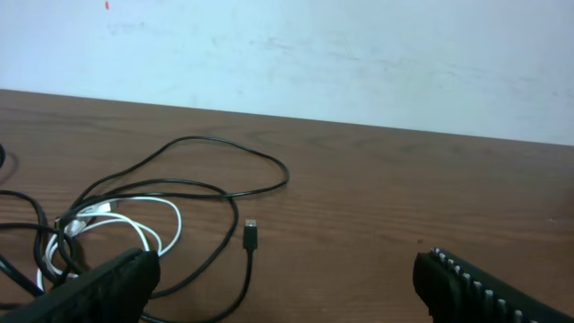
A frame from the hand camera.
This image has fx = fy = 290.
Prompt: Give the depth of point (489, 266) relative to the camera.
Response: approximately 0.346 m

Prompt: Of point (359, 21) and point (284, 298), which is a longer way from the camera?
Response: point (359, 21)

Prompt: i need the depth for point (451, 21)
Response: approximately 0.564 m

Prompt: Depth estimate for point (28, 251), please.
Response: approximately 0.264 m

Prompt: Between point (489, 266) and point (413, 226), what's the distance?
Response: approximately 0.094 m

